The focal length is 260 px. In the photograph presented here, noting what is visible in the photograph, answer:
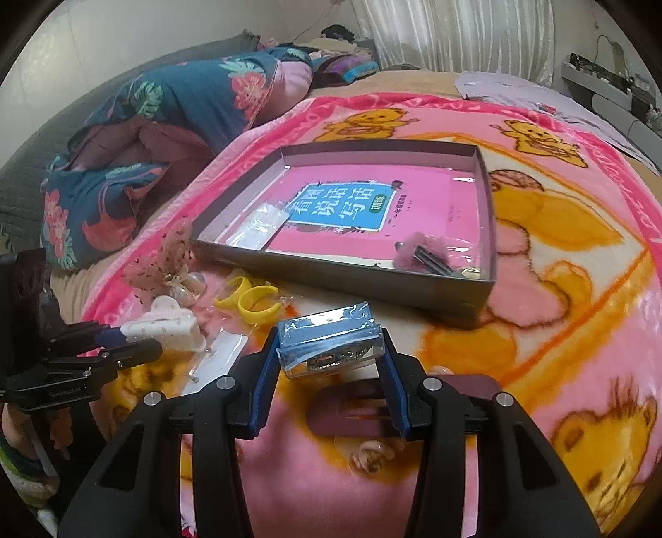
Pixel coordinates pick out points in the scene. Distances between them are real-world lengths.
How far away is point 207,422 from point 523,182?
379mm

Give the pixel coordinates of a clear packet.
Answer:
(265, 225)

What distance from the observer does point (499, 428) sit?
51 mm

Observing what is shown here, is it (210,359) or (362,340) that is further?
(210,359)

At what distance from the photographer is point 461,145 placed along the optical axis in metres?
0.260

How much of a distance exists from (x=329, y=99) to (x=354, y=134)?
0.931ft

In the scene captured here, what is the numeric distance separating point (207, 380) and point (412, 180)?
0.295 m

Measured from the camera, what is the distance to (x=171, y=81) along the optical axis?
0.348m

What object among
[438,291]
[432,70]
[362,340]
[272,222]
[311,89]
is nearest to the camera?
[362,340]

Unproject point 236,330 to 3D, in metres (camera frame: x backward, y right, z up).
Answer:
(-0.193, -0.075, -0.048)

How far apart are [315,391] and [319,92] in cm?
124.0

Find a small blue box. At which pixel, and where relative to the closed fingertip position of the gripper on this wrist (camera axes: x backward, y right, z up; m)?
(329, 337), offset (0.030, -0.001, 0.010)

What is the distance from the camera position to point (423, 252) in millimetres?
164

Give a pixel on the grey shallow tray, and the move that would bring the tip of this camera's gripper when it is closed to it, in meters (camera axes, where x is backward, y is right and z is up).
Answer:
[331,270], offset (-0.046, 0.001, 0.037)

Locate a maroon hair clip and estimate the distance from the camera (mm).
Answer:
(364, 410), 115 mm

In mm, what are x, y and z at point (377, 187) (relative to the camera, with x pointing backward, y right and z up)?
(-281, 57, 98)

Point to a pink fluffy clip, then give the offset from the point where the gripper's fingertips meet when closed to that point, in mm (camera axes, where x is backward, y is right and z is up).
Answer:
(418, 248), offset (-35, 60, 53)

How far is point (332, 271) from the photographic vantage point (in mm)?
175

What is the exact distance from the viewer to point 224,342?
0.562 feet

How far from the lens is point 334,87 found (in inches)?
39.81

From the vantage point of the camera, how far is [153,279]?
210mm

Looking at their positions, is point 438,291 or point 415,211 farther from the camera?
point 415,211
